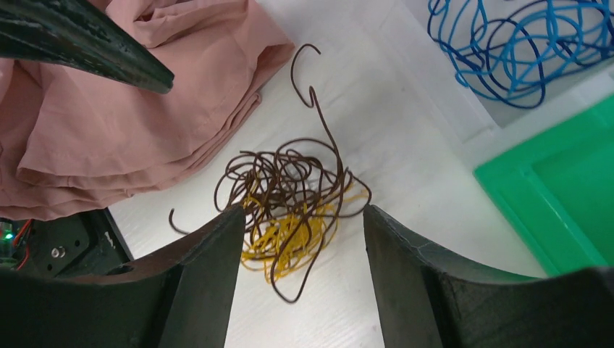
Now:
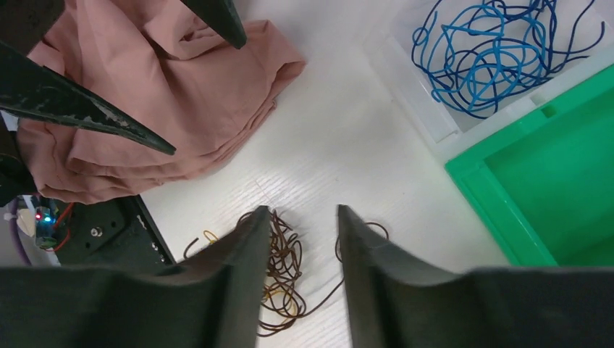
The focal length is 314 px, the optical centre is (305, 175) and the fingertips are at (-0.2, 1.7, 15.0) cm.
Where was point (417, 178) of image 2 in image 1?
[436, 187]
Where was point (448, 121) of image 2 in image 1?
[479, 113]
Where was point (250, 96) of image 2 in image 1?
[229, 88]
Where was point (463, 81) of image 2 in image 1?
[497, 61]
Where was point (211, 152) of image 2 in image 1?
[184, 158]
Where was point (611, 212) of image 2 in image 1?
out of view
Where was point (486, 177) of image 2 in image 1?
[536, 189]
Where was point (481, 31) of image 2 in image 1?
out of view
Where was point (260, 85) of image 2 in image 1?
[240, 76]
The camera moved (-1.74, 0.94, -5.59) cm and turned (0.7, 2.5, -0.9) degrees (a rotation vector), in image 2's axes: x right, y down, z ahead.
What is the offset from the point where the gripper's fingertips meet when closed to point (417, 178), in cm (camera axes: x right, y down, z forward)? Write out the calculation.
Same point in image 1: (436, 187)
Lens distortion: small
Without the rotation = (436, 187) rotated by (-0.7, -2.5, 0.9) degrees = (420, 193)
Parallax in y = 193 - 178 = 15 px
Pixels from centre = 193 - 175 = 18 px
Depth = (focal length × move down - pixels from centre × move ahead) / parallax = (314 × 0.94 - 18 × (-5.59)) / 15 = (295.16 - (-100.62)) / 15 = 395.78 / 15 = 26.4 cm
Right of the camera = (x - centre x) × depth / focal length = (417 - 305) × 26.4 / 314 = 9.4 cm
Down from the camera = (y - centre y) × depth / focal length = (178 - 175) × 26.4 / 314 = 0.3 cm
From the fingertips = (right, down, depth) - fingertips = (9.4, 0.3, 26.4) - (-0.2, 1.7, 15.0) = (9.6, -1.4, 11.4) cm
Between the fingers? no
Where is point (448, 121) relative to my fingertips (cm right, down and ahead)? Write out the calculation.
Same point in image 1: (479, 113)
Lens distortion: small
Without the rotation = (479, 113) rotated by (-0.7, -2.5, 0.9) degrees = (462, 121)
Parallax in x = 462 - 448 = 14 px
Pixels from centre = 462 - 305 = 157 px
Depth = (focal length × move right - pixels from centre × move ahead) / parallax = (314 × (-1.74) - 157 × (-5.59)) / 14 = (-546.36 - (-877.63)) / 14 = 331.27 / 14 = 23.7 cm
Right of the camera = (x - centre x) × depth / focal length = (448 - 305) × 23.7 / 314 = 10.8 cm
Down from the camera = (y - centre y) × depth / focal length = (121 - 175) × 23.7 / 314 = -4.1 cm
From the fingertips = (right, down, depth) - fingertips = (10.8, -4.1, 23.7) - (-0.2, 1.7, 15.0) = (11.0, -5.8, 8.7) cm
Between the fingers? no
